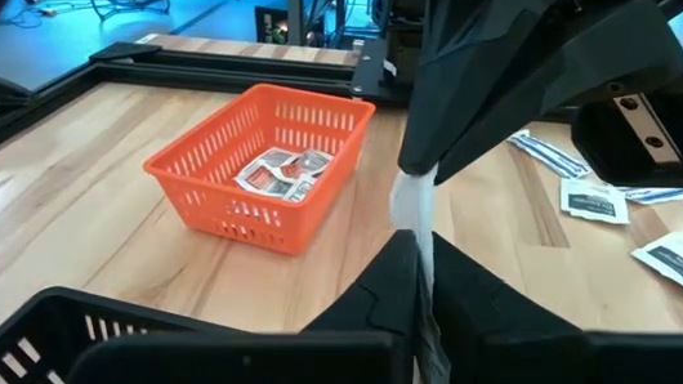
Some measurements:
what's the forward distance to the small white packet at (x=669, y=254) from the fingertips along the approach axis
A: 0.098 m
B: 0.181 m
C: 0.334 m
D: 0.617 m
B
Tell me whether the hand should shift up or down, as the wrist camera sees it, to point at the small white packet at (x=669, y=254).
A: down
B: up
A
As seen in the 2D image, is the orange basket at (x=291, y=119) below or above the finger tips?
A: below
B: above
B
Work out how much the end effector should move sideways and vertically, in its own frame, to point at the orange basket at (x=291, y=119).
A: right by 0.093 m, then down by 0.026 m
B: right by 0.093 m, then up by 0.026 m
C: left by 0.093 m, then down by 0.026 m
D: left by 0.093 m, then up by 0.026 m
C
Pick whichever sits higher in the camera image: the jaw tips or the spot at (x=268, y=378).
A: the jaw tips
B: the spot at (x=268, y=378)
A
